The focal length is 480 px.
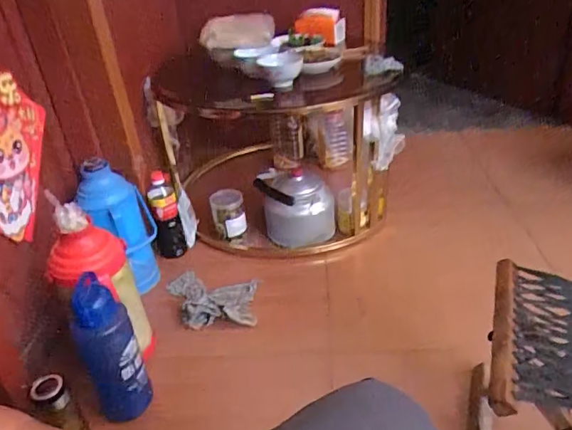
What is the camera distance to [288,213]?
4.355 ft

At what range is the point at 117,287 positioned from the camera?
955mm

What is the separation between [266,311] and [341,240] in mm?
311

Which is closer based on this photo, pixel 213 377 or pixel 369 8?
pixel 213 377

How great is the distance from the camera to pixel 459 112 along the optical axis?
203.0 cm

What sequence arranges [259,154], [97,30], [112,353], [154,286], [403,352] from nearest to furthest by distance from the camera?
[112,353] → [97,30] → [403,352] → [154,286] → [259,154]

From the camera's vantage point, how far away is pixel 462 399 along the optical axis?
100.6cm

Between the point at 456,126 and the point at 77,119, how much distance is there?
1.567m

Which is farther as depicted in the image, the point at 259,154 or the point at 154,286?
the point at 259,154

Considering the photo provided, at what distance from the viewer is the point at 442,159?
1439mm

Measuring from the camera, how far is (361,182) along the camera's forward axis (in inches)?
53.03

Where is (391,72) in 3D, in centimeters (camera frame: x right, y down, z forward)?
(25.7, -34.7, 116.0)

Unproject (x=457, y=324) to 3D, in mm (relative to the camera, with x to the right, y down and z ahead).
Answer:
(397, 254, 1101)

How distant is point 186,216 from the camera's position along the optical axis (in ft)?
4.408

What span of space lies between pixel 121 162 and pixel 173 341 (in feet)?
1.536

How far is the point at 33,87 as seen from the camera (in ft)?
3.731

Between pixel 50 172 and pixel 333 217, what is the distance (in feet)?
2.446

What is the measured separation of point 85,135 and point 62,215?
357mm

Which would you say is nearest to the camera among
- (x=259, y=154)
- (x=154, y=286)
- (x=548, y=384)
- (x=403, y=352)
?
(x=548, y=384)

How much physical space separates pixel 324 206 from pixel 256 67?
1.367 ft

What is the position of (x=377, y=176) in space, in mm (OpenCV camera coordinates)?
(250, -104, 1303)

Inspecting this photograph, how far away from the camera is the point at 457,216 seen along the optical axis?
4.800 feet

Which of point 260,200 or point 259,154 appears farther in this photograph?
point 259,154
